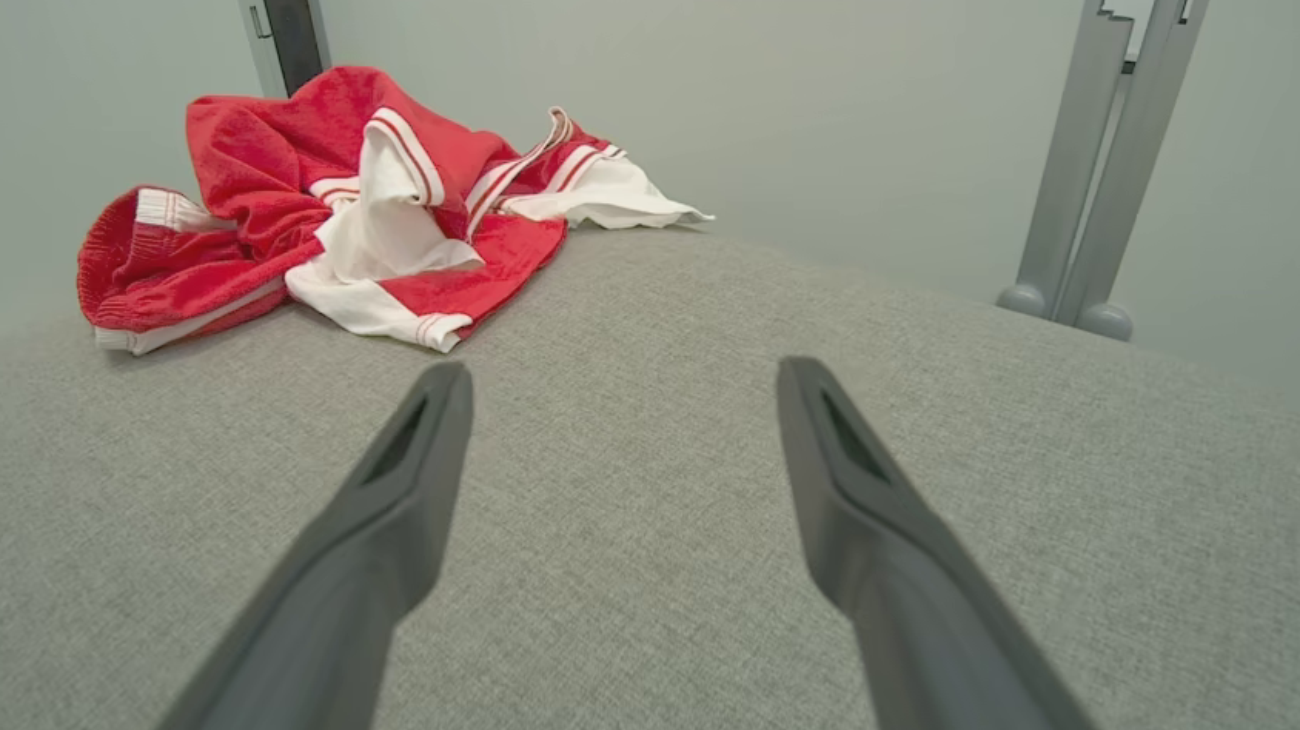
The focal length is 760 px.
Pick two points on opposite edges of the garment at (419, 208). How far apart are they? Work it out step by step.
Actual size ≈ 36.0 cm
Endpoints: (105, 210), (693, 207)
Size in the image = √((693 − 105)² + (210 − 207)²) = 588 px
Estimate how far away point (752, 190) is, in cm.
81.4
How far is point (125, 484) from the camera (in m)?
0.31
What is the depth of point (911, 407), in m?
0.31
